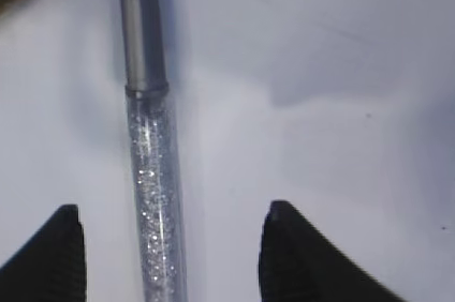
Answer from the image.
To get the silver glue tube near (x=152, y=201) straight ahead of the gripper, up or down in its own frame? down
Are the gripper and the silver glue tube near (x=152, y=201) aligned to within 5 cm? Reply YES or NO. YES
